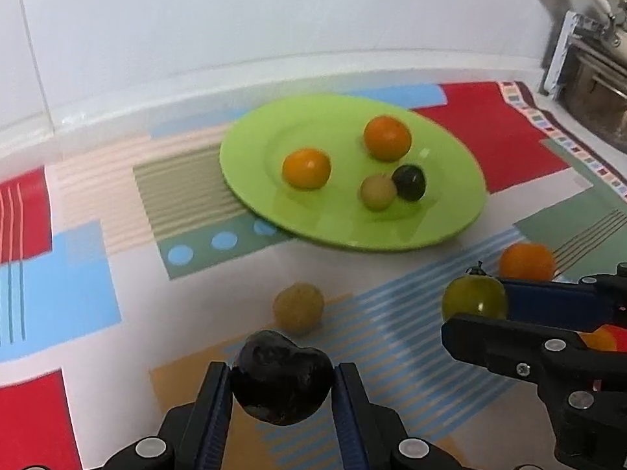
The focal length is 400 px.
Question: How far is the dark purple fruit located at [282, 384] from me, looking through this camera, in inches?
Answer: 4.3 inches, roughly.

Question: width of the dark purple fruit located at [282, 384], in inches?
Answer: I'd say 1.2 inches.

